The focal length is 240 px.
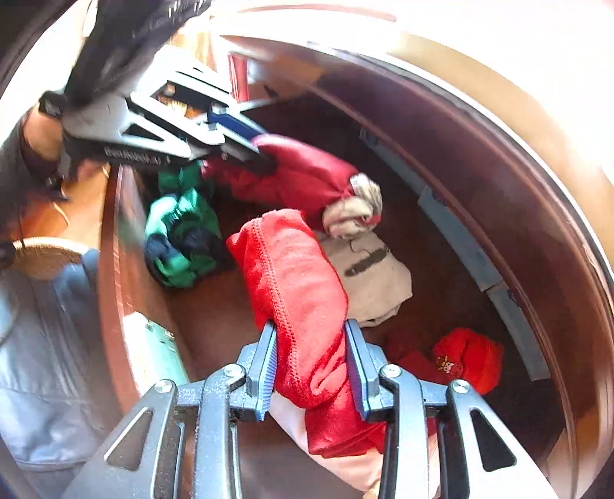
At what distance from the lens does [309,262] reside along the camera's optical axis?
4.59 inches

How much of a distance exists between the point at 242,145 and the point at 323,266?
119 millimetres

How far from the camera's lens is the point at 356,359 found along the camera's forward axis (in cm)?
8.4

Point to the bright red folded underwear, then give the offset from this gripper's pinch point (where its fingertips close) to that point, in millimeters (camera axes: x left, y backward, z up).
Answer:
(296, 284), offset (7, 20, 27)

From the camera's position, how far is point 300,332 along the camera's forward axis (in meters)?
0.099

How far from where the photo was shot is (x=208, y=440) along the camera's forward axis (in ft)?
0.146

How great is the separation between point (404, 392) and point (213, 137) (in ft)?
0.615

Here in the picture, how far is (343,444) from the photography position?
0.256ft

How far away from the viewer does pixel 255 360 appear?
8.2 cm

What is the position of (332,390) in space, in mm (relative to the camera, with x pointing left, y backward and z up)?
(-9, -88, -53)

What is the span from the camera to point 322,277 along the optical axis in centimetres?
11.4

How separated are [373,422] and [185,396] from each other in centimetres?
6.3

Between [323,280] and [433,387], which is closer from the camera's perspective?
[433,387]

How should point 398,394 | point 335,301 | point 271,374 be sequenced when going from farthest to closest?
point 335,301 > point 271,374 > point 398,394

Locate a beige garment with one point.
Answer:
[368, 276]

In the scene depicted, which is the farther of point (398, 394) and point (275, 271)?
point (275, 271)

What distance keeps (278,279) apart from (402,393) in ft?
0.240

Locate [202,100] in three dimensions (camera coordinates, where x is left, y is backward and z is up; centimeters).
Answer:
(9.6, -15.7, 14.6)

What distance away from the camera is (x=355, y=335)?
98 mm
